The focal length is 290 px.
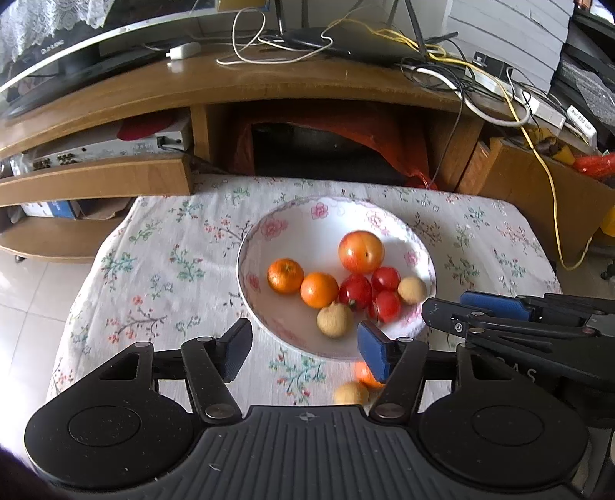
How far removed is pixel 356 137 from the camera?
388 millimetres

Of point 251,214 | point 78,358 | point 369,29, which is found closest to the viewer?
point 78,358

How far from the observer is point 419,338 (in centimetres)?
25.1

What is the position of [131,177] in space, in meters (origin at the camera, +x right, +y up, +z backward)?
(-0.231, 0.108, -0.316)

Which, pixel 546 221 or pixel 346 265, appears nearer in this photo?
pixel 346 265

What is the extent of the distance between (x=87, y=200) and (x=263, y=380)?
565mm

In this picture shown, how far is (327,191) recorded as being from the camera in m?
0.372

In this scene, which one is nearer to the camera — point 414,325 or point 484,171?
point 414,325

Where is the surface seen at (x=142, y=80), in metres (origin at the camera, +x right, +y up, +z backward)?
(-0.239, 0.260, -0.305)

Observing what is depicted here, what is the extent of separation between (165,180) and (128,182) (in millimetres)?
59

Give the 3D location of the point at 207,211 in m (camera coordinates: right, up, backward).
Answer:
(-0.121, 0.059, -0.332)

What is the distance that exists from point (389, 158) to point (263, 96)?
225 mm

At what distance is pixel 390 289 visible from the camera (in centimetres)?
25.0

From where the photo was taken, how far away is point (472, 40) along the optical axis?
17.85 inches

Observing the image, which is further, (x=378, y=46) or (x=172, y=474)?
(x=378, y=46)

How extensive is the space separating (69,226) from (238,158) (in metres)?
0.453

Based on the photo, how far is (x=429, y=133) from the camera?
0.512m

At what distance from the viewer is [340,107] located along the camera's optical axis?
1.349 feet

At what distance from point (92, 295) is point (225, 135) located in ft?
0.929

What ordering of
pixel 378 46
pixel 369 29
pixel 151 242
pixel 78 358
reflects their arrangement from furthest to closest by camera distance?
pixel 369 29, pixel 378 46, pixel 151 242, pixel 78 358

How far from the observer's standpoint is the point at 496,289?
284 mm

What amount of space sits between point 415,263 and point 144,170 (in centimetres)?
33.7

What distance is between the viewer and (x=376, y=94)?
0.964ft
